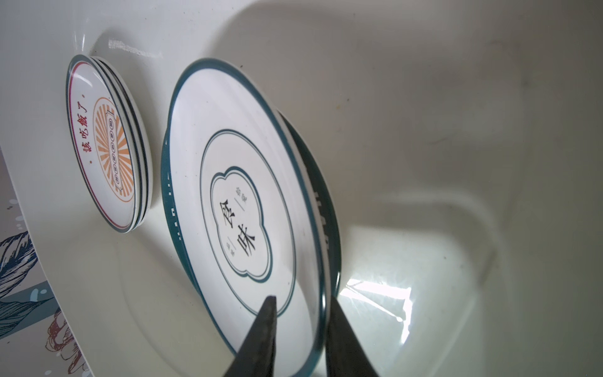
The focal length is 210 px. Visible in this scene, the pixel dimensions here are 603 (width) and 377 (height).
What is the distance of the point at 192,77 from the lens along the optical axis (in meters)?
0.122

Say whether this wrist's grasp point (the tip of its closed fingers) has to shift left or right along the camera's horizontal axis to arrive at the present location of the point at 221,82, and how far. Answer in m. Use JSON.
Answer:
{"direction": "left", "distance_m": 0.040}

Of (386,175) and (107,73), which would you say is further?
(107,73)

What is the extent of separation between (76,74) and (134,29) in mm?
113

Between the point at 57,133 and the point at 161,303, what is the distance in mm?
249

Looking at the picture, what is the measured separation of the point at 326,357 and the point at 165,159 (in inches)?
7.30

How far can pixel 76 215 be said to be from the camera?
1.017 ft

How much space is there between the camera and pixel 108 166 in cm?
26.9

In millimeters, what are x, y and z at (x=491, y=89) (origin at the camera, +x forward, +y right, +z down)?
(75, 68, -32)

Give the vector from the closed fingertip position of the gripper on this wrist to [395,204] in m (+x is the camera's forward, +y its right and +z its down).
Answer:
(0.008, 0.047, -0.042)

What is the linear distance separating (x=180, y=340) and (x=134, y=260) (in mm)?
137

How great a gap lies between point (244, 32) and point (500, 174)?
5.59 inches

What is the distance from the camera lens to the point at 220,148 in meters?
0.137

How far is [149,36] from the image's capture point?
0.585 feet

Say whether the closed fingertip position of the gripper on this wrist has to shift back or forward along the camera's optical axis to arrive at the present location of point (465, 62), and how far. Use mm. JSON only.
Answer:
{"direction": "back", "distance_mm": 17}

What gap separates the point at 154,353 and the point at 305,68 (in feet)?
0.932

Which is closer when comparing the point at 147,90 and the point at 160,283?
the point at 147,90

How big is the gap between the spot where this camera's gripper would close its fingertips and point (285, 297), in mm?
31

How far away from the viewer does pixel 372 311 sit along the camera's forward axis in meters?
0.121

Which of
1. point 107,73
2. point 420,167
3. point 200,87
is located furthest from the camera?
point 107,73

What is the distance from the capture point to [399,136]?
94 millimetres

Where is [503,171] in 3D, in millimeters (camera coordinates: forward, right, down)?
(79, 75, -5)

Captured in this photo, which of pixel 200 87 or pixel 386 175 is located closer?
pixel 386 175

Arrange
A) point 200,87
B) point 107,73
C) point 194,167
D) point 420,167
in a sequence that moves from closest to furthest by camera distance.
point 420,167
point 200,87
point 194,167
point 107,73

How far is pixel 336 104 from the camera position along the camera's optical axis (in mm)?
104

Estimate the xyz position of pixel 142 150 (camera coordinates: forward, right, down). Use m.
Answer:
(0.202, -0.150, -0.031)

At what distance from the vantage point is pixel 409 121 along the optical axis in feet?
0.296
